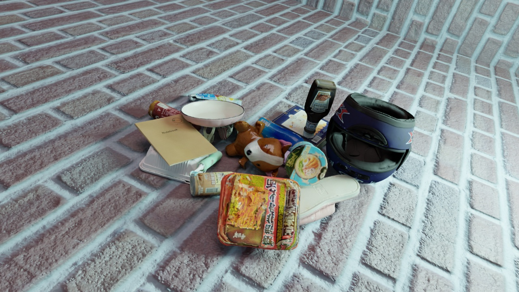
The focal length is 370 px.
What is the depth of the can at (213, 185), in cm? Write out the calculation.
Edge pixels: (190, 175), (233, 172)
True size ~ 11.1 cm
Size in pixels = sqrt((233 - 190)**2 + (175 - 172)**2) = 43 px
Distance = focal length * true size / size in pixels = 370 * 11.1 / 43 = 95.5 cm
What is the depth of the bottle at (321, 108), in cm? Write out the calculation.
Edge pixels: (326, 80), (307, 138)
True size ~ 18.9 cm
Size in pixels = sqrt((326 - 307)**2 + (138 - 80)**2) = 61 px
Distance = focal length * true size / size in pixels = 370 * 18.9 / 61 = 114.6 cm
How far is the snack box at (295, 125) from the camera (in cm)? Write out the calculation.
Edge pixels: (275, 117), (325, 144)
True size ~ 19.2 cm
Size in pixels = sqrt((325 - 275)**2 + (144 - 117)**2) = 57 px
Distance = focal length * true size / size in pixels = 370 * 19.2 / 57 = 124.6 cm
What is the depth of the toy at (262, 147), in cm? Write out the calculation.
Edge pixels: (234, 123), (290, 147)
True size ~ 17.2 cm
Size in pixels = sqrt((290 - 234)**2 + (147 - 123)**2) = 61 px
Distance = focal length * true size / size in pixels = 370 * 17.2 / 61 = 104.3 cm
